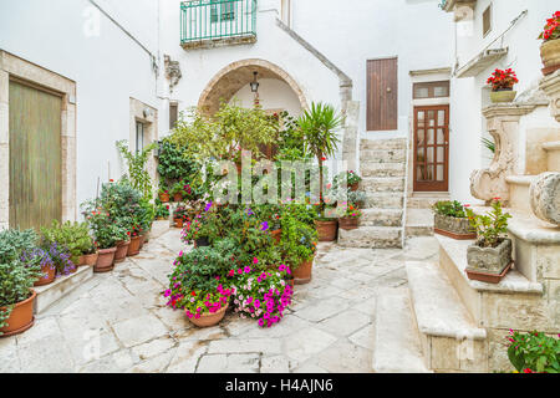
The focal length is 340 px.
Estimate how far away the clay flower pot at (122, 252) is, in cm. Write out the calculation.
Opposite edges: (123, 240), (119, 262)
Actual size ≈ 29.8 cm
Size in pixels = √((123 - 119)² + (262 - 240)²) = 22 px
Depth = focal length × actual size / size in pixels = 340 × 29.8 / 22 = 460.5 cm
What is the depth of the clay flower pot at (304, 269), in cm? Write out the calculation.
Opposite edges: (303, 261), (303, 284)
Actual size ≈ 25.0 cm
Size in pixels = 284 - 261 = 23 px
Depth = focal length × actual size / size in pixels = 340 × 25.0 / 23 = 369.6 cm
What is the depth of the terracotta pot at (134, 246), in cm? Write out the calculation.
Opposite edges: (135, 236), (132, 256)
Actual size ≈ 29.3 cm
Size in pixels = √((135 - 132)² + (256 - 236)²) = 20 px
Depth = focal length × actual size / size in pixels = 340 × 29.3 / 20 = 498.1 cm
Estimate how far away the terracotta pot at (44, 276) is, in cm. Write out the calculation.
Opposite edges: (49, 265), (39, 286)
Actual size ≈ 21.8 cm
Size in pixels = √((49 - 39)² + (286 - 265)²) = 23 px
Depth = focal length × actual size / size in pixels = 340 × 21.8 / 23 = 322.3 cm
